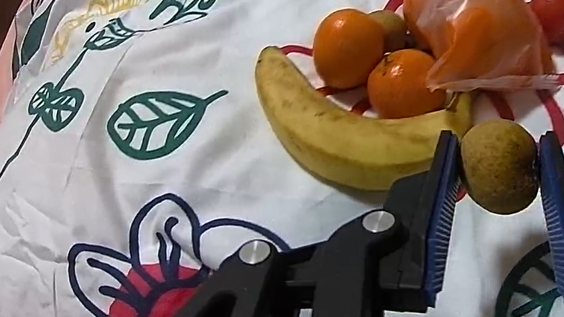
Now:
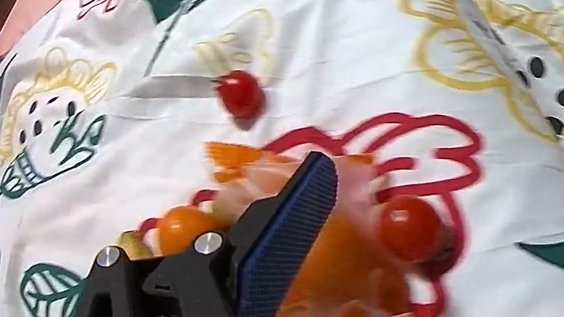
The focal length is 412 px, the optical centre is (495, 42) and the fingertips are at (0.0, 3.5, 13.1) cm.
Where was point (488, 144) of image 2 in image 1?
out of view
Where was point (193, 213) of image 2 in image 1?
[355, 13]
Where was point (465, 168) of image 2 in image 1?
out of view
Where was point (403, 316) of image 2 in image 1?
[551, 80]
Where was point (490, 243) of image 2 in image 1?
out of view
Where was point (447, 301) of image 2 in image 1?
out of view
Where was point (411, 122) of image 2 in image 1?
out of view
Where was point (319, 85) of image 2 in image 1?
out of view
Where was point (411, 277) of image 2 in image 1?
[552, 55]
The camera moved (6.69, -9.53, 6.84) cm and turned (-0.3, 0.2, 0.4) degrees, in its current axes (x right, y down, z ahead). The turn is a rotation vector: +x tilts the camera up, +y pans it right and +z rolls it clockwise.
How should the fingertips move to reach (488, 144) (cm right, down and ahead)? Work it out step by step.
Same point in image 1: out of view, so can't triangulate
Estimated depth ≈ 20.2 cm
Right of the camera = (x − centre x) × depth / focal length = (488 − 495) × 20.2 / 412 = -0.3 cm
Down from the camera = (y − centre y) × depth / focal length = (144 − 42) × 20.2 / 412 = 5.0 cm
Offset = (right, down, depth) − fingertips = (-0.3, 5.0, 20.2) − (0.0, 3.5, 13.1) = (-0.3, 1.5, 7.1) cm
Between the fingers? no
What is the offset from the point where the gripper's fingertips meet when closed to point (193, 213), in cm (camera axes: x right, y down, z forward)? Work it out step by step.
Same point in image 1: (355, 13)
Lens distortion: too large to triangulate
Estimated depth ≈ 13.9 cm
Right of the camera ≈ -13.9 cm
Down from the camera ≈ 7.9 cm
Offset = (right, down, depth) − fingertips = (-13.9, 7.9, 13.9) − (0.0, 3.5, 13.1) = (-13.9, 4.4, 0.8) cm
Between the fingers? no
